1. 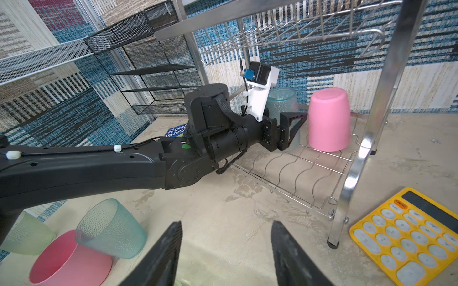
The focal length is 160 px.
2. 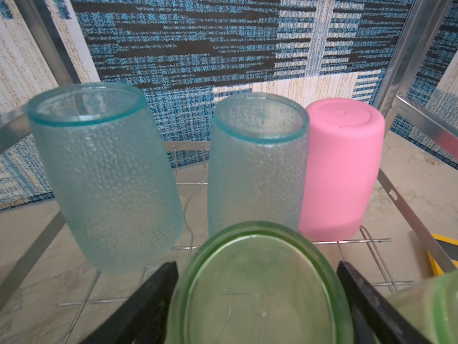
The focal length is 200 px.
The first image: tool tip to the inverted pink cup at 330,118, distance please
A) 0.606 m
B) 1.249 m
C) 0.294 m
C)

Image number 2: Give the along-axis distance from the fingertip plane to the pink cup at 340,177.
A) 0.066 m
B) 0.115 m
A)

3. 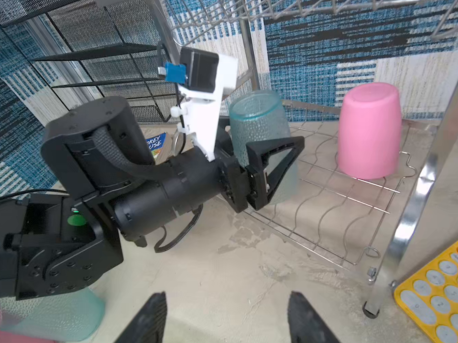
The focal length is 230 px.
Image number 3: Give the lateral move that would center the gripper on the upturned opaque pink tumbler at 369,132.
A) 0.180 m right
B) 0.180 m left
A)

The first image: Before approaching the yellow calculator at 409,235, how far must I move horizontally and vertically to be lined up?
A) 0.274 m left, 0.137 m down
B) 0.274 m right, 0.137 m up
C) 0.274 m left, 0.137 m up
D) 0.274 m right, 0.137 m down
D)

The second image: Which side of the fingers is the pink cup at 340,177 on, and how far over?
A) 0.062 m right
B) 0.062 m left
A)

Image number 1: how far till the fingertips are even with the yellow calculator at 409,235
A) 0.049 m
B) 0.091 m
B)

